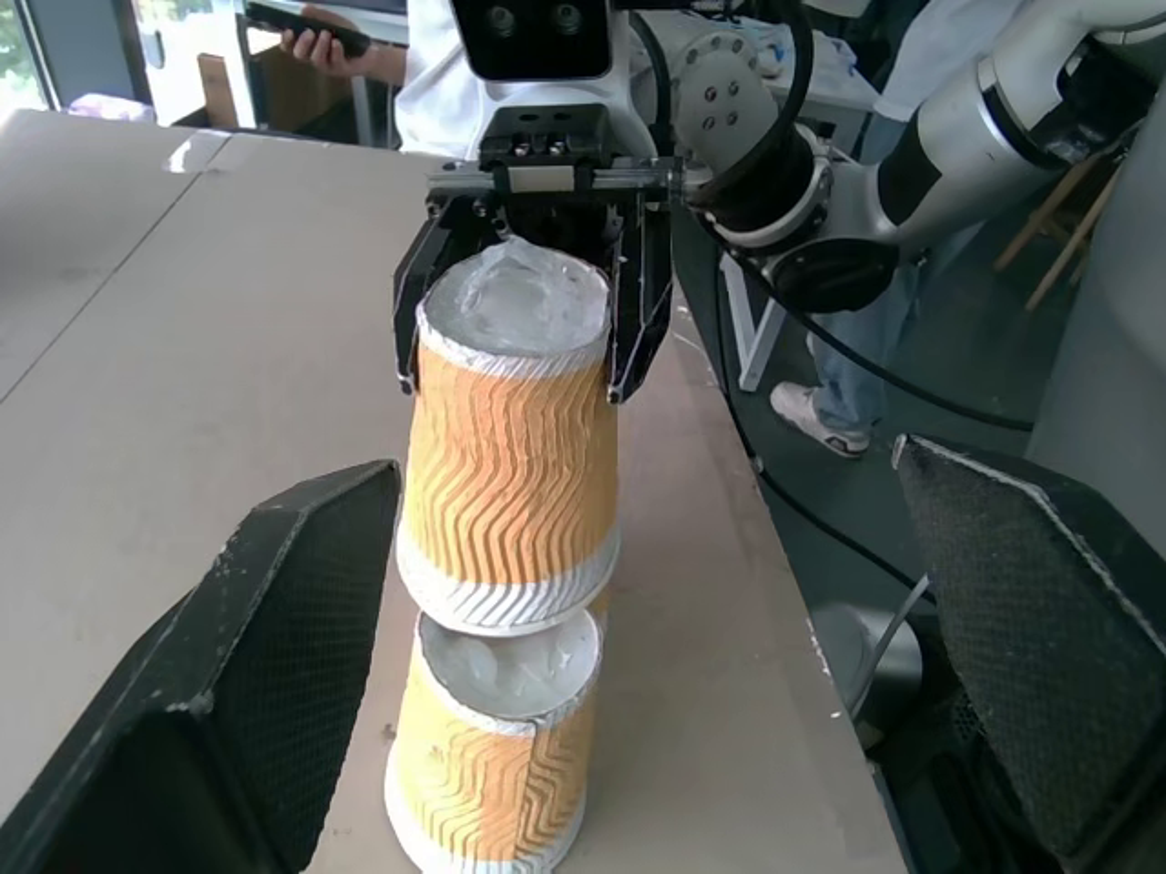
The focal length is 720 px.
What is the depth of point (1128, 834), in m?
0.06
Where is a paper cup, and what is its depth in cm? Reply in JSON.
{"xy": [487, 760], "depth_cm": 19.0}
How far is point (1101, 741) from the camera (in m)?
0.06
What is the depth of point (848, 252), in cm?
36.7
